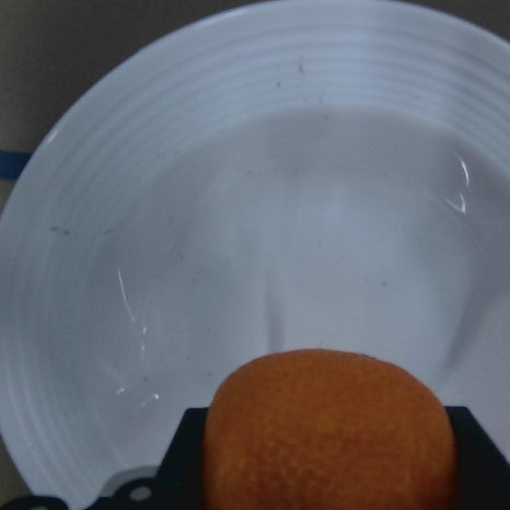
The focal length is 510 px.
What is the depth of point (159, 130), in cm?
13.9
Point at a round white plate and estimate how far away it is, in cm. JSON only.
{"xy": [344, 173], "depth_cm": 15.9}
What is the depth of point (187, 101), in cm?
13.6
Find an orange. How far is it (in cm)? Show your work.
Location: (313, 428)
Edge pixels: (205, 429), (451, 429)
Size in pixels = 451 − 205 = 246 px
True size ≈ 6.6 cm
Depth = focal length × true size / size in pixels = 510 × 6.6 / 246 = 13.7 cm
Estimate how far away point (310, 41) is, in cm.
13.2
